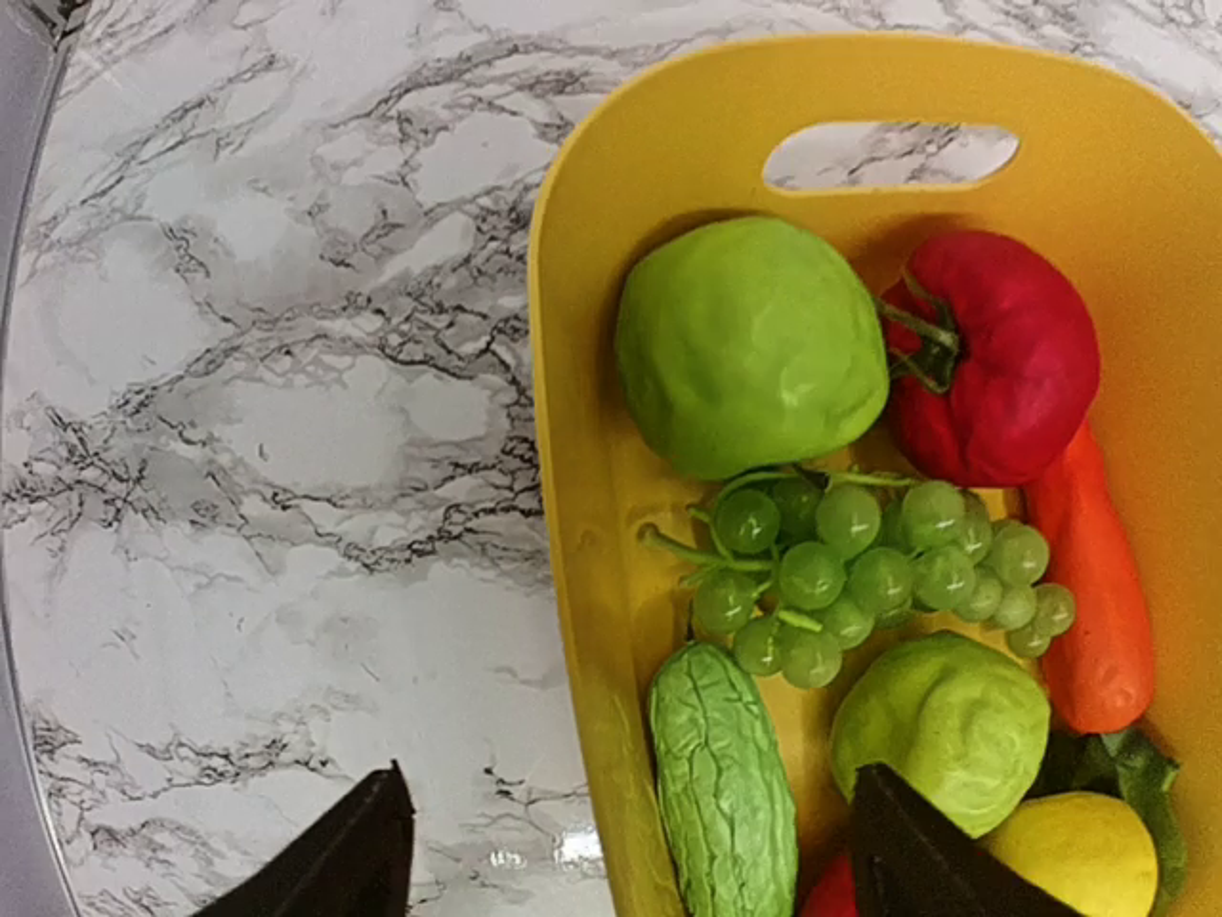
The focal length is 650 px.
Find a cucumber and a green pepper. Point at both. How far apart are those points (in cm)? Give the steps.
Cucumber: at (722, 784), depth ≈ 17.1 cm
Green pepper: at (749, 344), depth ≈ 14.7 cm
Difference in the image plane ≈ 12.0 cm
Depth difference = 17.1 - 14.7 = 2.4 cm
Total distance = sqrt(difference in the image plane^2 + depth difference^2) = sqrt(12.0^2 + 2.4^2) = 12.2 cm
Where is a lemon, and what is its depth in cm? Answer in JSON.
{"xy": [1079, 860], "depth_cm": 14.6}
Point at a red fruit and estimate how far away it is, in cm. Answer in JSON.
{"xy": [993, 360], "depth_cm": 15.6}
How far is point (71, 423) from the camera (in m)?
0.221
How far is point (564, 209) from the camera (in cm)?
11.8
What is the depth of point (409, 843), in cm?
9.3
